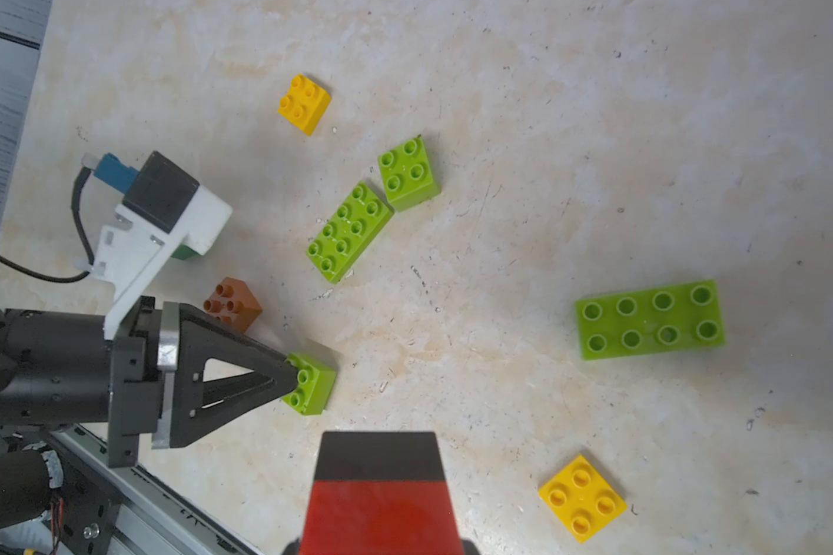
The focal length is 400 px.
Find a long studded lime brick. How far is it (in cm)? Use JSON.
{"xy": [667, 318], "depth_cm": 20.0}
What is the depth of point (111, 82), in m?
0.41
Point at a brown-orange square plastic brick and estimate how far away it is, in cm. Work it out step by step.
Position in the image: (232, 303)
Edge pixels: (215, 289), (254, 319)
Size in pixels = √((254 - 215)² + (319 - 289)²) = 49 px
Real size ≈ 3.6 cm
Depth = focal length · real size / size in pixels = 400 · 3.6 / 49 = 29.4 cm
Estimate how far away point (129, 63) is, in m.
0.40
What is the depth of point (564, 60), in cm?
23.6
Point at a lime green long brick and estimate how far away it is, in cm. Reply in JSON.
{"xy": [306, 399], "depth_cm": 27.2}
